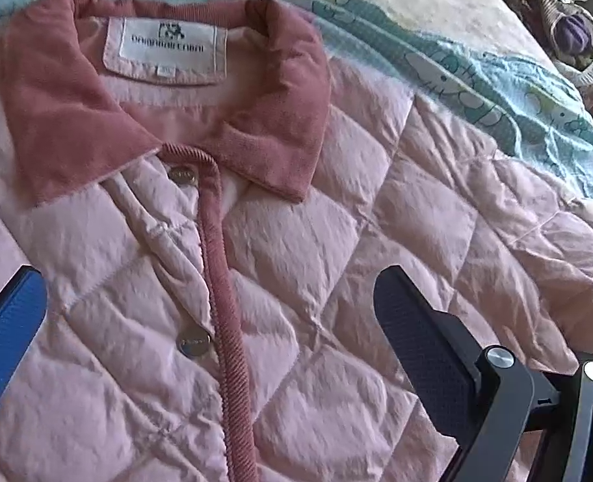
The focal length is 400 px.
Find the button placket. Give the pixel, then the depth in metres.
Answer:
[231, 366], 0.178 metres

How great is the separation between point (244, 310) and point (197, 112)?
133 mm

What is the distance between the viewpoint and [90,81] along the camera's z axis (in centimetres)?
20.0

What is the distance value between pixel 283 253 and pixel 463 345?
137 millimetres

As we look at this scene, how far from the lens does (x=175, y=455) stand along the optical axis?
15.1cm

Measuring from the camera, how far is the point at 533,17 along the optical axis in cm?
111.7

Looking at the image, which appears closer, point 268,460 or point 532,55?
point 268,460

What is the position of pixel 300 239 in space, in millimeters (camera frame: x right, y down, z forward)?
(2, -1, 219)

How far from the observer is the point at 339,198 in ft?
0.784

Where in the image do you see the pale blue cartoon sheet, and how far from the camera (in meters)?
(500, 99), 0.387 meters

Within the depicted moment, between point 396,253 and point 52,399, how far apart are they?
7.71 inches

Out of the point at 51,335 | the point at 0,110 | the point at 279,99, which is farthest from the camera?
the point at 279,99

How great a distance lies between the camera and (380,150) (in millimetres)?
267

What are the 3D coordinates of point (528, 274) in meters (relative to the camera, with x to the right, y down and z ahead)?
(0.167, 0.032, 0.252)

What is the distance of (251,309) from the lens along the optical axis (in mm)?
194

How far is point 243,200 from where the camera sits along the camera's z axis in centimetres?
21.9

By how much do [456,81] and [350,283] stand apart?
0.899 feet

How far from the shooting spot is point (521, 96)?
0.434m

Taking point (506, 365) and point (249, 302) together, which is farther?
point (249, 302)
